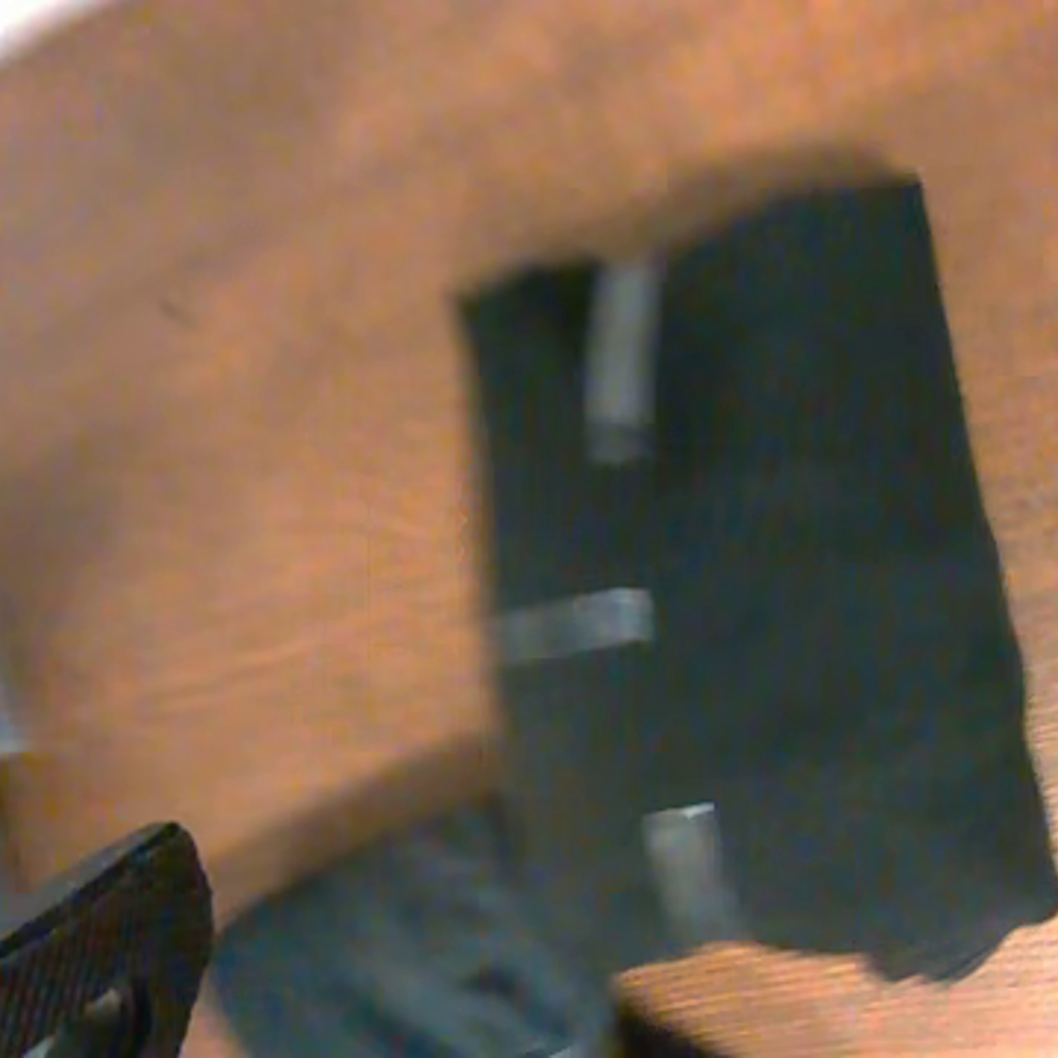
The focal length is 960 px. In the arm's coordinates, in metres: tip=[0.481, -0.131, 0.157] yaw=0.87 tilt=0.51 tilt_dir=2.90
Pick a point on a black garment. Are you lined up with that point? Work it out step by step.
Black garment: pixel (815, 706)
Going straight down, the gripper lands at: (790, 701)
Error right in the picture: about 0.006 m
Error up in the picture: about 0.000 m
Picture right, in the arm's axes = (cos(yaw), sin(yaw)) = (cos(0.87), sin(0.87)) = (0.645, 0.764)
Picture up, in the arm's axes = (-sin(yaw), cos(yaw)) = (-0.764, 0.645)
Move = error right * picture right + error up * picture up = 0.006 * (0.645, 0.764) + 0.000 * (-0.764, 0.645) = (0.004, 0.005) m
Goal = tip + move = (0.481, -0.131) + (0.004, 0.005) = (0.485, -0.126) m
Distance to move = sqrt(0.004^2 + 0.005^2) = 0.006 m
Lined up (within 0.02 m)? 0.006 < 0.02, so yes
